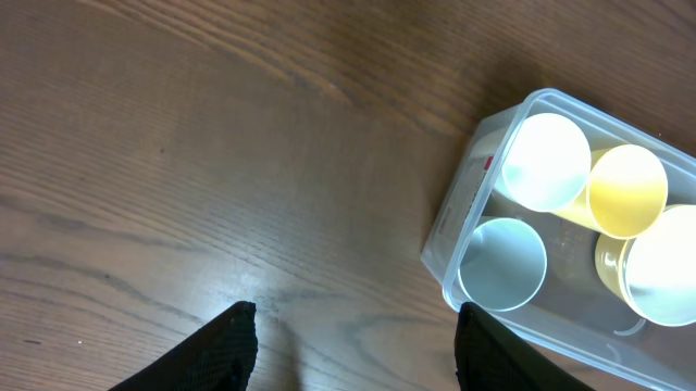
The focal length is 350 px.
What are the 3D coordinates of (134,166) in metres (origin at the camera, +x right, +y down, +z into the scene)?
(-0.201, -0.027, 0.326)

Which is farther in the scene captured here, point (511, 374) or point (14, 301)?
point (14, 301)

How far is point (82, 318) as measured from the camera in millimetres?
334

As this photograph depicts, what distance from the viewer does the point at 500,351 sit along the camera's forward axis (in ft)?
0.220

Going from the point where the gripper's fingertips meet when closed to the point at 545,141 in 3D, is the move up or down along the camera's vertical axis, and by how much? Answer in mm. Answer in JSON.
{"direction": "up", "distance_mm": 77}

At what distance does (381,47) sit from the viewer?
341mm

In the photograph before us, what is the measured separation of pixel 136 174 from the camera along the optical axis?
327 mm

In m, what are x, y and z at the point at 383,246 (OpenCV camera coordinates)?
(0.034, 0.051, 0.361)

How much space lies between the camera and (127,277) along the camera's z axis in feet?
1.098

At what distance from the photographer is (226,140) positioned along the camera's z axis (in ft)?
1.093

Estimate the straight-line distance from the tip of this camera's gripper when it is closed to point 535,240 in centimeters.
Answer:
24.5

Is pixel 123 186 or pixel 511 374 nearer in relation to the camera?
pixel 511 374

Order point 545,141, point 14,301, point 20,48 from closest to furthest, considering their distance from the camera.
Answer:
point 545,141, point 20,48, point 14,301

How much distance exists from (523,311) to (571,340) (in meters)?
0.052

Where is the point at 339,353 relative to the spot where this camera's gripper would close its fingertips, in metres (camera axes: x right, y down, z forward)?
(-0.010, 0.131, 0.272)

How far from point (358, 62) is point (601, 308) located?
38.4cm

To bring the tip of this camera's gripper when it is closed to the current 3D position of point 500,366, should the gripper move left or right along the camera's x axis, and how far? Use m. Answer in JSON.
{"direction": "right", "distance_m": 0.030}

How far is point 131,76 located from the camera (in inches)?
12.51

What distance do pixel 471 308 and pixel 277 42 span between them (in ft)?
1.027

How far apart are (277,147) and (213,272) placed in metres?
0.137

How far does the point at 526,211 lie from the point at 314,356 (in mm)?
270

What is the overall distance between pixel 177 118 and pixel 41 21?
0.137m

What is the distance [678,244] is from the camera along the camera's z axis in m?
0.371

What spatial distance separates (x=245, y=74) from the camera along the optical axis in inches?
12.96

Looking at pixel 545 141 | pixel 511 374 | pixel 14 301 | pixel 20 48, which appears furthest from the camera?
pixel 14 301

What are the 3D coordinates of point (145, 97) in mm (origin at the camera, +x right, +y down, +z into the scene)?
(-188, -91, 321)

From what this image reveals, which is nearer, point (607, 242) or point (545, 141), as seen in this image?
point (545, 141)
